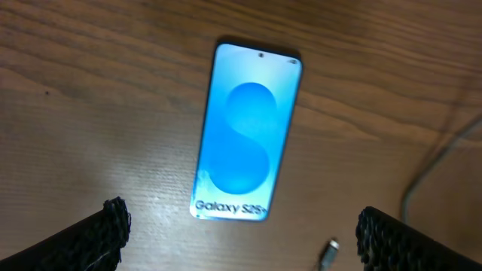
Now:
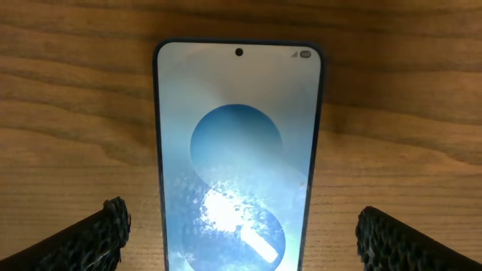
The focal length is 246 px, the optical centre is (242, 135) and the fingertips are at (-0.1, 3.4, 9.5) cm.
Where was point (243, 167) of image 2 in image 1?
[251, 118]
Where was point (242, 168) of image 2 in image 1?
[250, 119]
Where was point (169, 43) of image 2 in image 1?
[224, 44]
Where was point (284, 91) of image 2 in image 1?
[280, 80]
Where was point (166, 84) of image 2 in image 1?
[219, 66]
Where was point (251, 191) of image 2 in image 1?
[254, 133]
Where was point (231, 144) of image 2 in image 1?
[248, 105]
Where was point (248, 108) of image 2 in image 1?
[261, 86]
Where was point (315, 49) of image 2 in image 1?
[299, 60]
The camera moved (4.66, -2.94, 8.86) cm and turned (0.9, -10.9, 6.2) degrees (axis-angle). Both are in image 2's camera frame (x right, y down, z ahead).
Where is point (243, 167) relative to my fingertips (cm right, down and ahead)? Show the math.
In image 1: (251, 118)
Lens distortion: small
Corrected for the turn = (251, 118) rotated by (-0.9, 10.9, -6.2) degrees = (297, 118)
Parallax in x = 297 - 243 = 54 px
Pixels from centre = 297 - 242 = 55 px
Depth = (focal length · move right - pixels from centre · move ahead) / parallax = (246 · 4.66 - 55 · 8.86) / 54 = (1146.36 - 487.3) / 54 = 659.06 / 54 = 12.2 cm
Right of the camera = (x - centre x) · depth / focal length = (243 - 242) · 12.2 / 246 = 0.0 cm
Down from the camera = (y - centre y) · depth / focal length = (167 - 135) · 12.2 / 246 = 1.6 cm
From the fingertips = (right, down, depth) - fingertips = (0.0, 1.6, 12.2) - (-0.1, 3.4, 9.5) = (0.1, -1.8, 2.7) cm
Is that point where the fingertips would close? no
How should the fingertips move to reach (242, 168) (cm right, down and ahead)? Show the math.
In image 1: (250, 119)
Lens distortion: small
Corrected for the turn = (250, 119) rotated by (-0.9, 10.9, -6.2) degrees = (296, 119)
Parallax in x = 296 - 242 = 54 px
Pixels from centre = 296 - 242 = 54 px
Depth = (focal length · move right - pixels from centre · move ahead) / parallax = (246 · 4.66 - 54 · 8.86) / 54 = (1146.36 - 478.44) / 54 = 667.92 / 54 = 12.4 cm
Right of the camera = (x - centre x) · depth / focal length = (242 - 242) · 12.4 / 246 = 0.0 cm
Down from the camera = (y - centre y) · depth / focal length = (168 - 135) · 12.4 / 246 = 1.7 cm
From the fingertips = (right, down, depth) - fingertips = (0.0, 1.7, 12.4) - (-0.1, 3.4, 9.5) = (0.1, -1.7, 2.9) cm
Is that point where the fingertips would close? no
